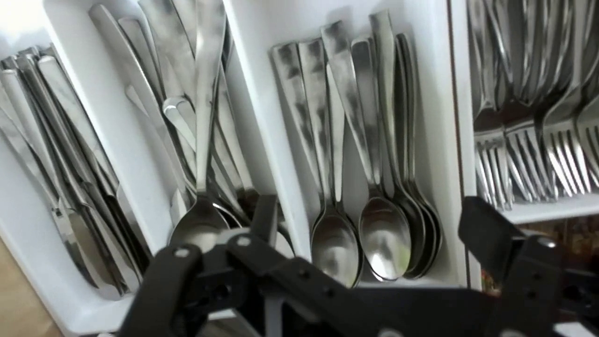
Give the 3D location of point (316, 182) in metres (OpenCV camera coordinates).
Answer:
(0.011, 0.010, 0.271)

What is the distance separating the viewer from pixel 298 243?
0.905 ft

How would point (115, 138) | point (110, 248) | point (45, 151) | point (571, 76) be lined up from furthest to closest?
point (110, 248), point (45, 151), point (115, 138), point (571, 76)

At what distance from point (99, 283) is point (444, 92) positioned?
354 mm

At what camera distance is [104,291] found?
1.130 ft

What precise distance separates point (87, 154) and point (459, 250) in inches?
12.08

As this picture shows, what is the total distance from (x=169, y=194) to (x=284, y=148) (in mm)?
118

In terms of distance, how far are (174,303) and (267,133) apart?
163 mm

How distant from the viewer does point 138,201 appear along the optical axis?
0.270 m

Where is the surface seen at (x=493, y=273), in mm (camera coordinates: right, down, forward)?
(74, 40, 133)

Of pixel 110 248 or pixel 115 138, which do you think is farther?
pixel 110 248

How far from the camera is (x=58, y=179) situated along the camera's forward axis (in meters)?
0.294

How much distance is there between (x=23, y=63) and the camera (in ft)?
0.859

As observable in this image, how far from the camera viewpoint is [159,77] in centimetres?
26.7

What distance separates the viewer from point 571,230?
0.881 ft

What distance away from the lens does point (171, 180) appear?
297 mm

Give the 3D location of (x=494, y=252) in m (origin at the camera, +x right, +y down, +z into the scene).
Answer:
(0.074, 0.032, 0.132)

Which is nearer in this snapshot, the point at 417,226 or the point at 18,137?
the point at 417,226

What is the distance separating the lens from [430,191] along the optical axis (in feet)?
0.865

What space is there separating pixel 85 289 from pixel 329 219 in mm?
259

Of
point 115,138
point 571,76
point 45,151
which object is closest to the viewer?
point 571,76

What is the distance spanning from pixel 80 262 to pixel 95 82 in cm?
18.7

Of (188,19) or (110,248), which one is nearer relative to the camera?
(188,19)
